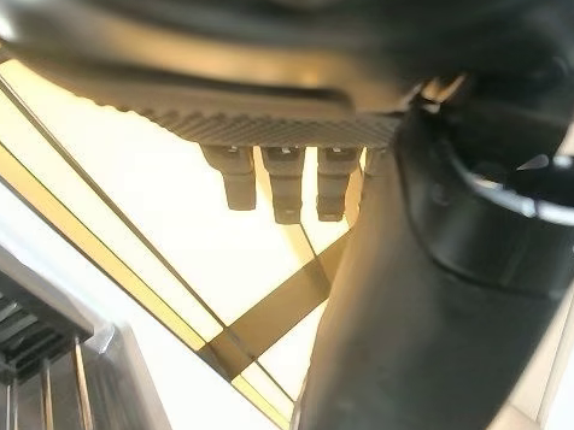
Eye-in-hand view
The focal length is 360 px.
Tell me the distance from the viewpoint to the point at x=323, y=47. Roughly 5.2 centimeters.
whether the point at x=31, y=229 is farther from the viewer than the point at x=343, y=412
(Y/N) Y.
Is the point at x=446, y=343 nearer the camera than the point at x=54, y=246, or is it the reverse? The point at x=446, y=343.
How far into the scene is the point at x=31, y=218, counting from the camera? Roughly 45.2 centimeters.
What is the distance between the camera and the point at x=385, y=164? Roughly 6.1 centimeters.
